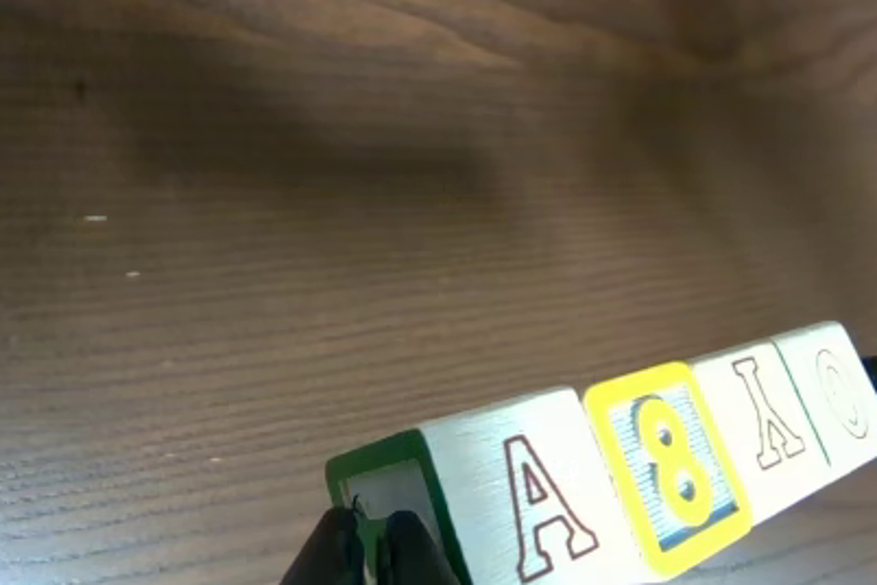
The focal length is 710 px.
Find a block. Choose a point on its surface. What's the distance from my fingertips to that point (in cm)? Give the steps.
Where the fingertips would meet: pixel (366, 547), depth ≈ 9.5 cm
Block: pixel (745, 380), depth ≈ 12.9 cm
Ahead = object depth − fingertip depth = 12.9 − 9.5 = 3.4 cm
Right of the fingertips ≈ 6.9 cm
Down from the fingertips ≈ -1.8 cm
Distance = √(ahead² + right² + down²) = √(3.4² + 6.9² + (-1.8)²) = 7.9 cm
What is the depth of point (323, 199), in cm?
22.8
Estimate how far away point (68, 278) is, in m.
0.188
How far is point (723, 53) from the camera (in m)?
0.342
